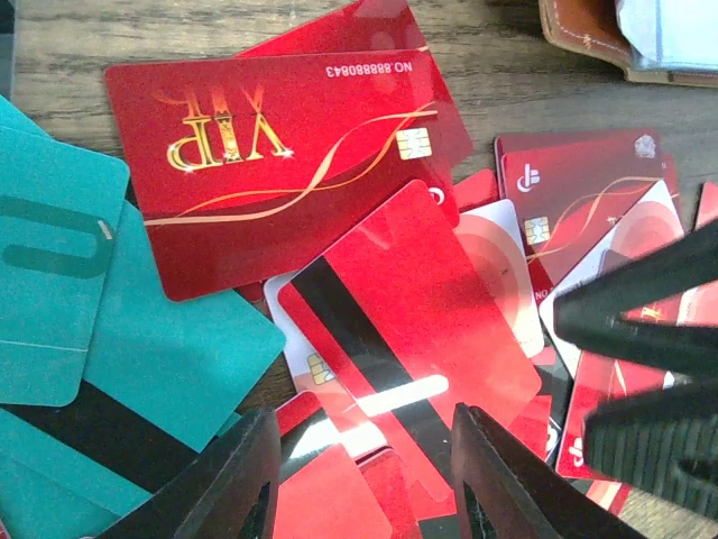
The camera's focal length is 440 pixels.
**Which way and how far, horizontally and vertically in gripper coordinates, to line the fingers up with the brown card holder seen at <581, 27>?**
Right: 62 mm / up: 83 mm.

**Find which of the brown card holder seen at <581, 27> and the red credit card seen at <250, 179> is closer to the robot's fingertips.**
The red credit card.

